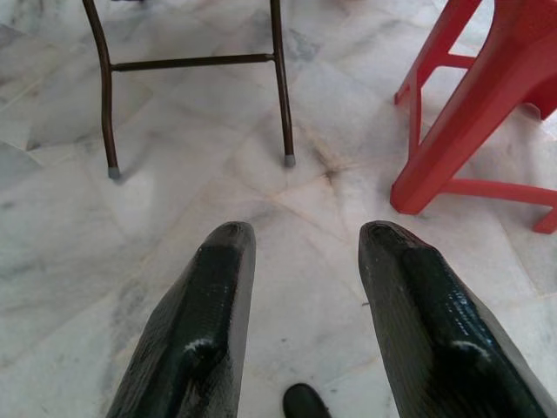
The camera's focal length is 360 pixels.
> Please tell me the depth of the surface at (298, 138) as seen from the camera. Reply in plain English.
863 millimetres.
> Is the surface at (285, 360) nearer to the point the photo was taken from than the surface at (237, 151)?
Yes
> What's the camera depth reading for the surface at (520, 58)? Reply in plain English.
426 millimetres.
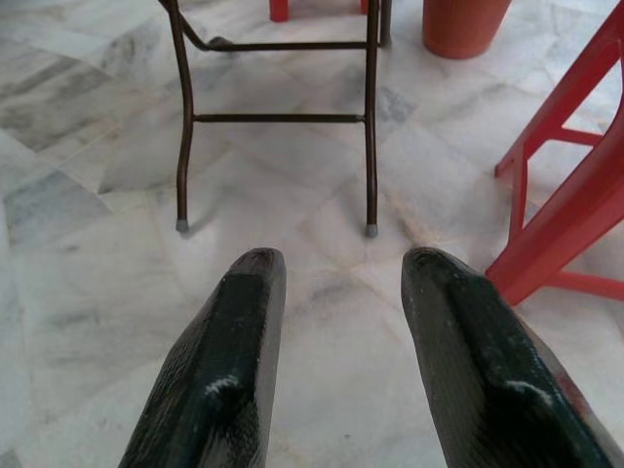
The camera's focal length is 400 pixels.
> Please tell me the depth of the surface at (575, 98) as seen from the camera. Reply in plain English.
662 millimetres.
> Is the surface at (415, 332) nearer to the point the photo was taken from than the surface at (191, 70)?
Yes
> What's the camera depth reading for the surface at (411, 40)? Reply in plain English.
1134 millimetres.
